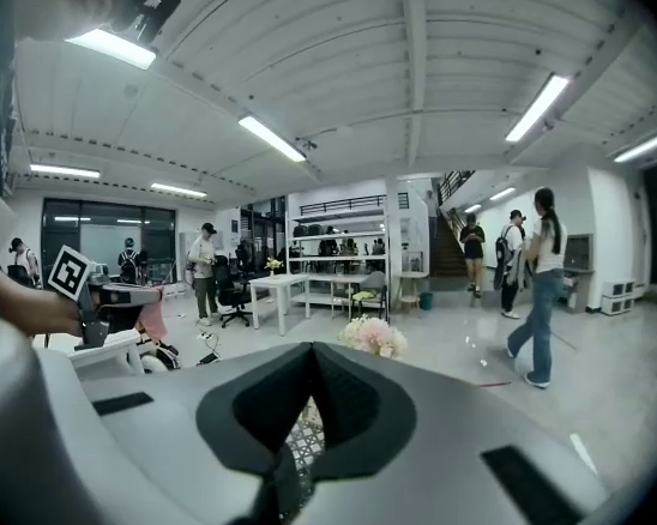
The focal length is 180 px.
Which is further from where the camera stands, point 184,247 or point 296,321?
point 184,247

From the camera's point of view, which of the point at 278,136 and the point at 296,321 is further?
the point at 296,321

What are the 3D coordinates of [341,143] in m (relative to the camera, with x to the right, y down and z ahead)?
(0.231, -1.898, 2.557)

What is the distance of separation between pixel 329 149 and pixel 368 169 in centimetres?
102.7

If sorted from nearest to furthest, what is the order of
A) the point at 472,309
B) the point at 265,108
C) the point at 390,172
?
the point at 265,108, the point at 472,309, the point at 390,172

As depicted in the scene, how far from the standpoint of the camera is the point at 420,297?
304.6 cm

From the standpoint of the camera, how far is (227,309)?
10.889ft

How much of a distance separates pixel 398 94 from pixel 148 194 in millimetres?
5581

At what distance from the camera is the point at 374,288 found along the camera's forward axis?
2687 millimetres

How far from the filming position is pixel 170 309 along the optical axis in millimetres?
2992

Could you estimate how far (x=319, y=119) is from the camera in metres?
1.951

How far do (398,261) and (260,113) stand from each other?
310.9cm

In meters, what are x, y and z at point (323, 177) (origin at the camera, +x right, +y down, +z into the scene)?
(-0.097, -1.854, 3.724)

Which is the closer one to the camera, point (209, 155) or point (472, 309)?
point (209, 155)

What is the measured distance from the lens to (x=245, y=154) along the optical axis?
253.8 centimetres

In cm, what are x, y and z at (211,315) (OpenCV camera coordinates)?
(-215.6, 102.3, 290.9)

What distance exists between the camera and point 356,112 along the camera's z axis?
6.041 ft

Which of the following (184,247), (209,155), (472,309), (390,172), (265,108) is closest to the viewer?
(265,108)

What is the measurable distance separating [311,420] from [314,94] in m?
2.529

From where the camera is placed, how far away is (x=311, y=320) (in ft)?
9.390

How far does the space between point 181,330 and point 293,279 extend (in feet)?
6.455

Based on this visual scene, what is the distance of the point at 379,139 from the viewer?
2.467 meters

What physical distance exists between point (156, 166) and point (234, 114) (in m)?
2.039
